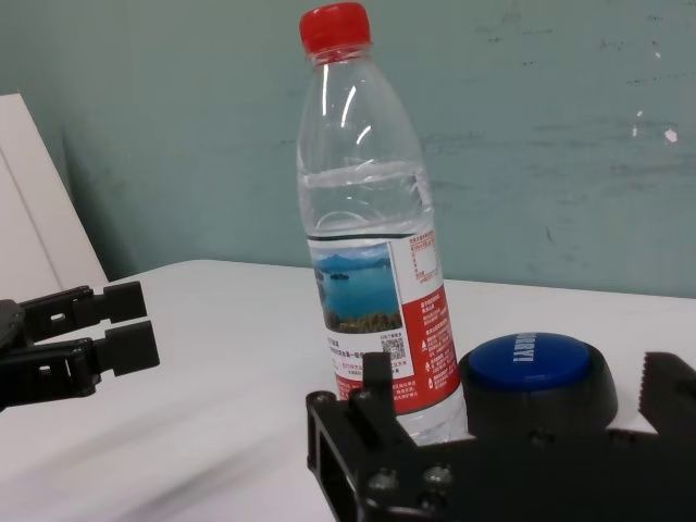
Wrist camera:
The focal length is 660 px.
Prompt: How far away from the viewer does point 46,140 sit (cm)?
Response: 132.3

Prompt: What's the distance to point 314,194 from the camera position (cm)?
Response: 30.2

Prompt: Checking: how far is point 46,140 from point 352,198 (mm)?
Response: 1224

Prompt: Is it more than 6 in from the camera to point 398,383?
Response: yes

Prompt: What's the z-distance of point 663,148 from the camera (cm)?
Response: 48.9

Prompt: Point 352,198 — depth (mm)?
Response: 291

